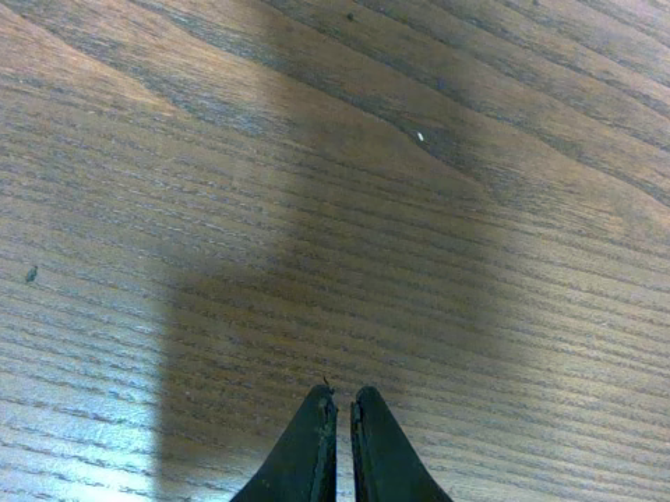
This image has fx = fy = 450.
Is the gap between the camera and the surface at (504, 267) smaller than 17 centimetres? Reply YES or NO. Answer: YES
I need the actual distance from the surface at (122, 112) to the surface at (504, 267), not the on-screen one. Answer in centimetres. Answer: ~10.9 centimetres
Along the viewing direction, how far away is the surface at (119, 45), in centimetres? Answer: 11.4 centimetres or so.
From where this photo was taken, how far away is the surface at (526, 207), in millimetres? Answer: The depth is 129 millimetres.
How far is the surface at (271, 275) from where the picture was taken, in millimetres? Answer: The camera is 116 millimetres from the surface at (271, 275).
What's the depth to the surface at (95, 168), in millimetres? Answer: It's roughly 111 millimetres from the lens.
